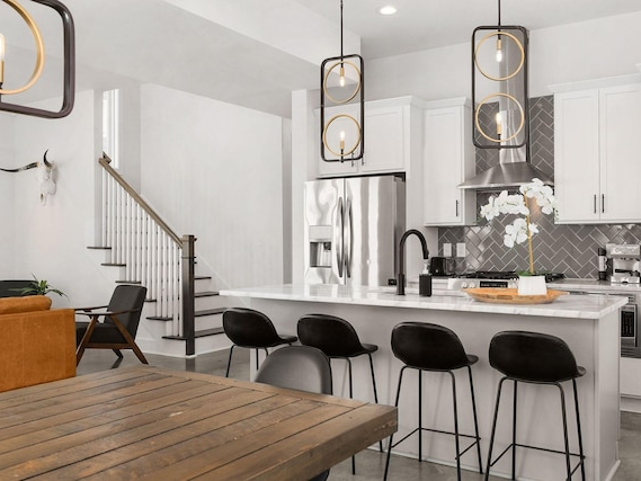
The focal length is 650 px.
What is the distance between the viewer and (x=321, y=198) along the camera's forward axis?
6.32 m

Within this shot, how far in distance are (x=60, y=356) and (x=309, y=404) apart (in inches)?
149

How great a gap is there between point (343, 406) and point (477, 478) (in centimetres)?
169

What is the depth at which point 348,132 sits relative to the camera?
651 cm

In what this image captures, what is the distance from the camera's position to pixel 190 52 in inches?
202

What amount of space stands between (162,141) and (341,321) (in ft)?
21.1

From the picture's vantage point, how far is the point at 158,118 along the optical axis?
31.0ft

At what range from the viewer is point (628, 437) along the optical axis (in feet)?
14.0

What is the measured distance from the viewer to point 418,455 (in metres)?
3.86

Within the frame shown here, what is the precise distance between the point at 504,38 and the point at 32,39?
4.02 metres

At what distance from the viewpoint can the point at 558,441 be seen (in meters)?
3.43

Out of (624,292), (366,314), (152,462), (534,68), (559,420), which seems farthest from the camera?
(534,68)

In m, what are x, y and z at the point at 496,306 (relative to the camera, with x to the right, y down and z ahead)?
(0.94, 0.36, 3.44)

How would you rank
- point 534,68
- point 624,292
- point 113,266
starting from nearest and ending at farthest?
point 624,292 → point 534,68 → point 113,266

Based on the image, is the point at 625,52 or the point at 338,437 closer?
the point at 338,437

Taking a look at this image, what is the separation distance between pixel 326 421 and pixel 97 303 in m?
7.23

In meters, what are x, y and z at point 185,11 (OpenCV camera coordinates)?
(-0.90, -1.52, 4.31)

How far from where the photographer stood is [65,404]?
2.29 metres

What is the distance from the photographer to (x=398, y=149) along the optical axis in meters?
6.21

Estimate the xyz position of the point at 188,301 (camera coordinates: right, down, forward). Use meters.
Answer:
(-1.51, 0.70, 7.44)

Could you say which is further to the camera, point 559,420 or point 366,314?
point 366,314

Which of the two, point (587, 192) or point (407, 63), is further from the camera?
point (407, 63)

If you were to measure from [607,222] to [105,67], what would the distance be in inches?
174
